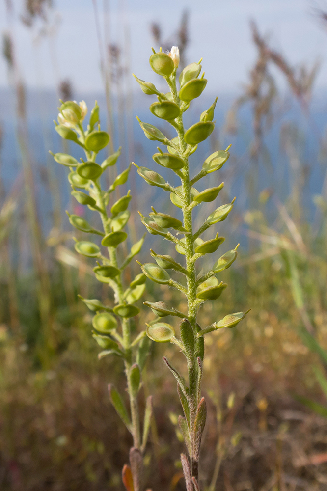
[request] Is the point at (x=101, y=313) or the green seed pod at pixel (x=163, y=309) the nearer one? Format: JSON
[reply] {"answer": "green seed pod at pixel (x=163, y=309)"}
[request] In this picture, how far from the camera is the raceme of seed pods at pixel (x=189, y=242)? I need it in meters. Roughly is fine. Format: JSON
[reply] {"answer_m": 0.12}
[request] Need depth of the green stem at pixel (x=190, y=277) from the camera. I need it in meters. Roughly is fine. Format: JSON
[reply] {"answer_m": 0.13}
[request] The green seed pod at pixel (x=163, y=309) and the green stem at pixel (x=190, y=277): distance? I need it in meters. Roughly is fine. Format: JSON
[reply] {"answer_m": 0.01}
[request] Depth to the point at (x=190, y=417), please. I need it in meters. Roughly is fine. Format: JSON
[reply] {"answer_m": 0.13}
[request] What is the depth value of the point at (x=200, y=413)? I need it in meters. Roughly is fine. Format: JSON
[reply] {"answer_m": 0.12}
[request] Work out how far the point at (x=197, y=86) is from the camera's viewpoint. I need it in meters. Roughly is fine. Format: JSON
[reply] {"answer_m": 0.12}
